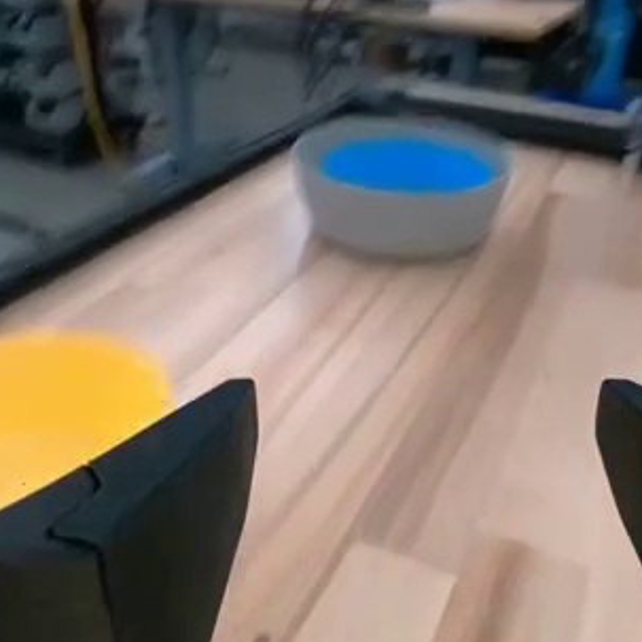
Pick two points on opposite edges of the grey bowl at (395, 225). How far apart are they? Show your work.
Physical size ≈ 13.9 cm
Opposite edges: (299, 187), (505, 187)
Size in pixels = 505 − 299 = 206 px
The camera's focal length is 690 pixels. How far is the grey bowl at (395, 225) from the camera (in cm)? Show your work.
Depth = focal length × physical size ÷ size in pixels = 690 × 13.9 ÷ 206 = 46.6 cm
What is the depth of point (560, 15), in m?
2.09
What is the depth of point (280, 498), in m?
0.28
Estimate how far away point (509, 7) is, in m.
2.16
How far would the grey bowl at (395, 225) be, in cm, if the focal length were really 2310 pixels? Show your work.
Depth = focal length × physical size ÷ size in pixels = 2310 × 13.9 ÷ 206 = 155.9 cm
